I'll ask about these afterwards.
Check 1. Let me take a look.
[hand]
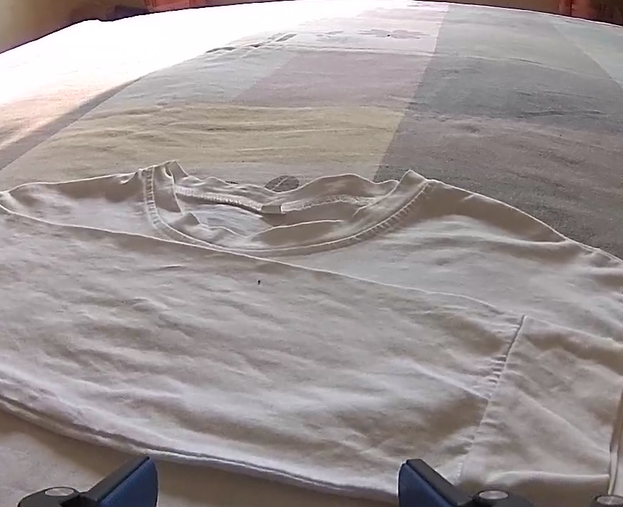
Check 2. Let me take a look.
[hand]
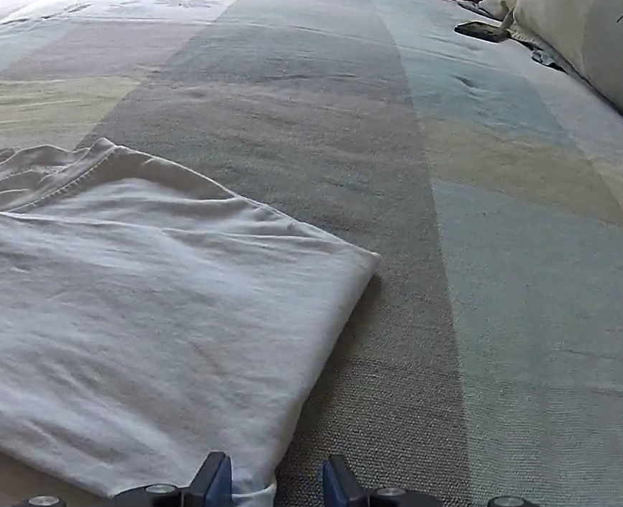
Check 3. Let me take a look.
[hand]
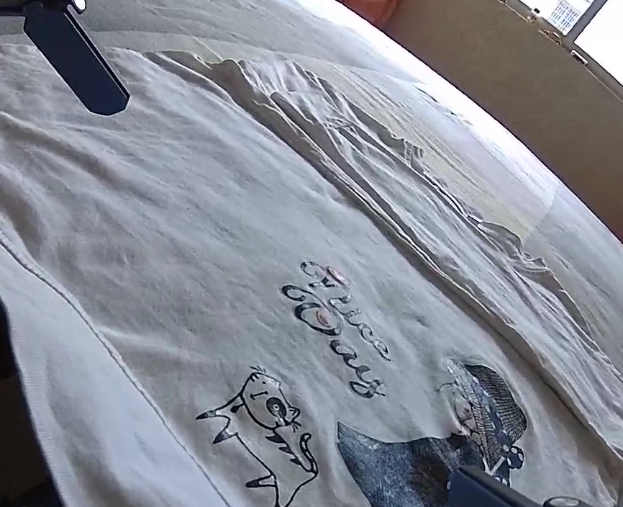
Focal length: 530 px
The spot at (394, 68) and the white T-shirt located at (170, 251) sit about 91.2 cm from each other.
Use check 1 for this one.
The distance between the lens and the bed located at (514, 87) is 53.2 cm.
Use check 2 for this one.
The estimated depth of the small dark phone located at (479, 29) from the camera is 94.9 cm.
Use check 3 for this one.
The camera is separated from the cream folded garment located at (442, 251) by 41.9 cm.
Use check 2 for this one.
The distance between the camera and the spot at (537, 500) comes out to 17.9 cm.
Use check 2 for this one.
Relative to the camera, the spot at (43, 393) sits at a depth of 17.9 cm.
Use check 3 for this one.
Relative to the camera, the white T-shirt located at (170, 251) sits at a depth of 24.5 cm.
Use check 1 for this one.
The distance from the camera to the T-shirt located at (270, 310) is 24.7 cm.
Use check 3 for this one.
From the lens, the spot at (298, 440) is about 20.2 cm away.
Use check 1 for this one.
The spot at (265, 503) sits 16.3 cm from the camera.
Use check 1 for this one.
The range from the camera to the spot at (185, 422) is 19.1 cm.
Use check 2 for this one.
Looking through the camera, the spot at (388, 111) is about 45.8 cm away.
